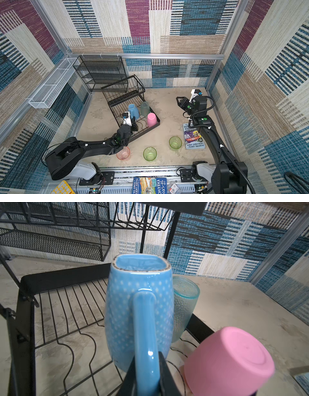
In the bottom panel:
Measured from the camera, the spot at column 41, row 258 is 43.4 centimetres away.
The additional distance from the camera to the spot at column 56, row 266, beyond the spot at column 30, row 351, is 23.2 centimetres.
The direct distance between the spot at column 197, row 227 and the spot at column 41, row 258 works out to 64.4 centimetres.
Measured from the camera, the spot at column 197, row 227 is 44.8 centimetres away.
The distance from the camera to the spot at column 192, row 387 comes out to 17.7 centimetres.
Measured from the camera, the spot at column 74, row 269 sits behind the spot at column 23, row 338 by 13.9 centimetres.
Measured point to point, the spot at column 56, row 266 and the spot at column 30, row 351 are 33.6 centimetres apart.
